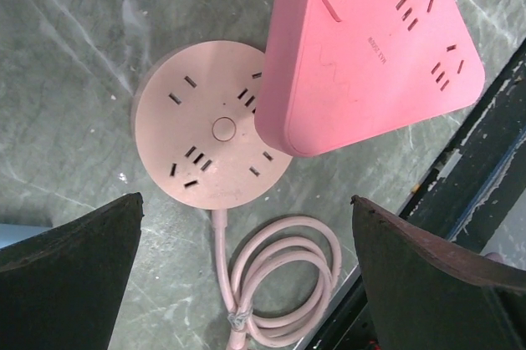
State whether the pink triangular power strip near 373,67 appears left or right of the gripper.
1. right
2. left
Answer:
1
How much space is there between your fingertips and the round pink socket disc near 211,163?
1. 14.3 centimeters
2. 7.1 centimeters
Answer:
2
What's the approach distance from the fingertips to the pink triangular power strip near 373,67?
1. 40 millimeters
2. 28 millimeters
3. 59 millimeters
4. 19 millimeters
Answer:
3
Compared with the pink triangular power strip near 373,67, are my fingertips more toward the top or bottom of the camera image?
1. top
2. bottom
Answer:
2
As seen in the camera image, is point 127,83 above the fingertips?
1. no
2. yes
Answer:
2
